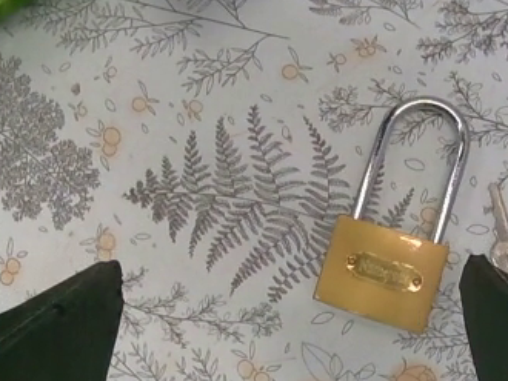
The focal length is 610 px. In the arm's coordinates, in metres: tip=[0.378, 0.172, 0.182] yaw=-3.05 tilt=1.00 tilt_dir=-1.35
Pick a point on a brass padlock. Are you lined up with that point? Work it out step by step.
Brass padlock: pixel (388, 268)
Going straight down, the gripper lands at: (355, 271)
Error right in the picture ≈ 0.016 m
Error up in the picture ≈ 0.002 m
Picture right, in the arm's axes = (cos(yaw), sin(yaw)) = (cos(-3.05), sin(-3.05)) = (-0.996, -0.091)
Picture up, in the arm's axes = (-sin(yaw), cos(yaw)) = (0.091, -0.996)
Move = error right * picture right + error up * picture up = 0.016 * (-0.996, -0.091) + 0.002 * (0.091, -0.996) = (-0.016, -0.003) m
Goal = tip + move = (0.378, 0.172) + (-0.016, -0.003) = (0.362, 0.169) m
Length of the move = sqrt((-0.016)^2 + (-0.003)^2) = 0.016 m
Lined up (within 0.02 m)? 0.016 < 0.02, so yes
